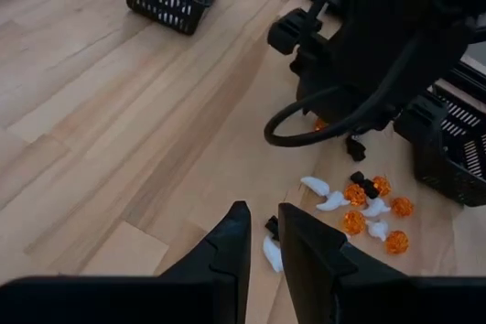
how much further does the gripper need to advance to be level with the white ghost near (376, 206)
approx. 7.3 inches

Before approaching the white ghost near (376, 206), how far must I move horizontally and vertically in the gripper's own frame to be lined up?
right: 5.2 inches, down: 3.6 inches

